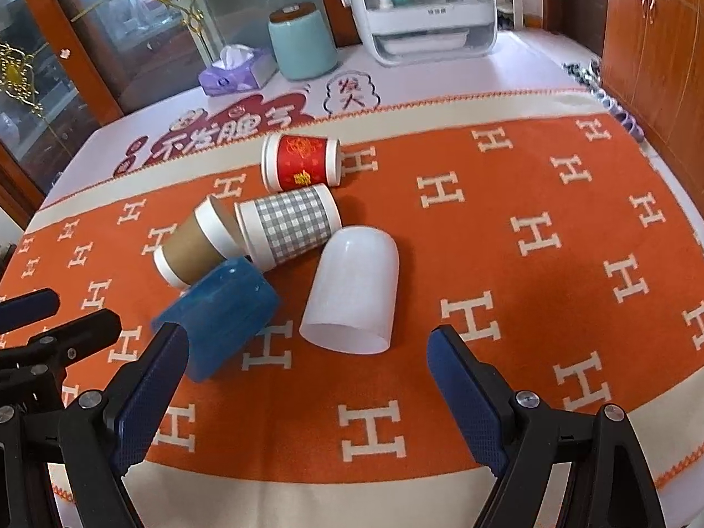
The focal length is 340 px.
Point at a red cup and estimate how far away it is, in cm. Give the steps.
Position in the image: (294, 161)
Edge pixels: (261, 162), (341, 162)
Apparent size = 341 - 261 = 80 px
Physical size ≈ 8.7 cm
Depth = focal length * physical size / apparent size = 340 * 8.7 / 80 = 37.0 cm
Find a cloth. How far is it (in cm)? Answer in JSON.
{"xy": [537, 234], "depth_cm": 28.2}
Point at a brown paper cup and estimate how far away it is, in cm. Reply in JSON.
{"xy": [208, 236], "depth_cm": 31.5}
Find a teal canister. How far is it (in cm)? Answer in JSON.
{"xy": [303, 44], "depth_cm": 54.4}
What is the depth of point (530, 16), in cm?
216.1
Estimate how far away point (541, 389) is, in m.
0.20
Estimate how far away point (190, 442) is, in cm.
25.0
